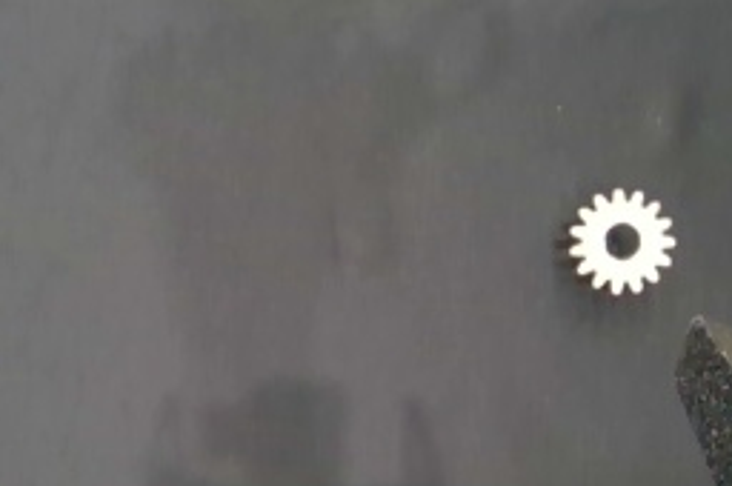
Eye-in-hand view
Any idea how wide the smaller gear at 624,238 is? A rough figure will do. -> 4cm.
